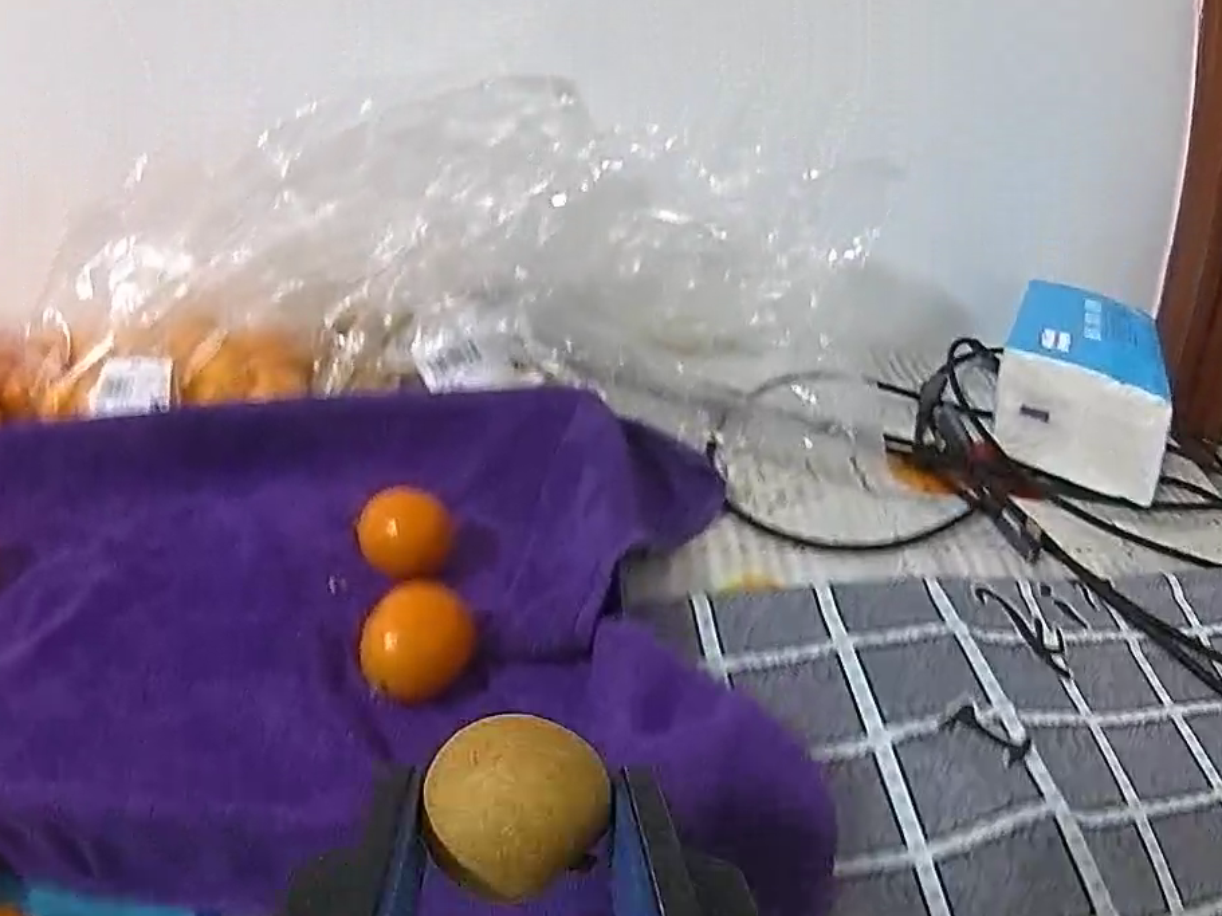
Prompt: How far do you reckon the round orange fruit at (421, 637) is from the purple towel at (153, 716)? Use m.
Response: 0.093

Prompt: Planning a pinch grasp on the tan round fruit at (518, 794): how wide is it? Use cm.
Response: 2.6

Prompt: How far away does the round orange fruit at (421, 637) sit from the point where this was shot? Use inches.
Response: 9.2

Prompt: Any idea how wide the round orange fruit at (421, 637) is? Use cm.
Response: 3.6

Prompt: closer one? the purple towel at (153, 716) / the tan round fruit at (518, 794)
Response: tan round fruit

